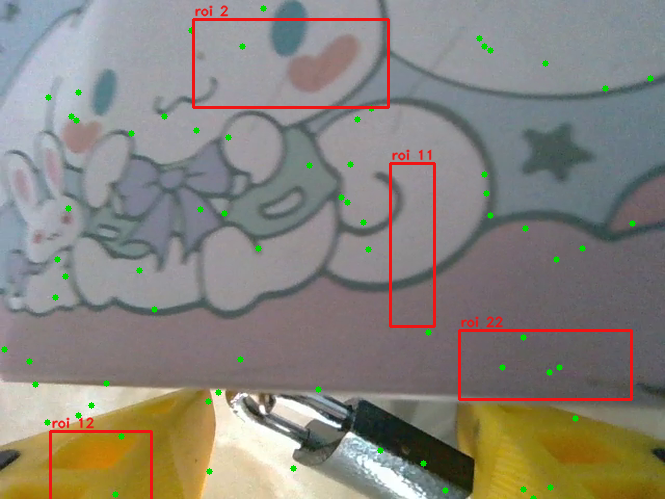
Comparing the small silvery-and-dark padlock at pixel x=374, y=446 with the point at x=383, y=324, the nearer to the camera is the point at x=383, y=324.
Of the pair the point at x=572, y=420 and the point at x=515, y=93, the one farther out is the point at x=572, y=420.
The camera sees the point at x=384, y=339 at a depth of 40 millimetres.
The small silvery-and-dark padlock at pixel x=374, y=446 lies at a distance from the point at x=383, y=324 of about 55 millimetres.
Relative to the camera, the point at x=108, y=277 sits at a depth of 56 millimetres.
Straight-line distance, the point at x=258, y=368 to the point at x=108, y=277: 27 millimetres.
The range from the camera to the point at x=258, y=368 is 45 millimetres.
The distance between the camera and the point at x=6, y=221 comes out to 69 millimetres.
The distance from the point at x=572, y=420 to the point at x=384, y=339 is 55 millimetres.
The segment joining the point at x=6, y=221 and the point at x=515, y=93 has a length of 79 millimetres.
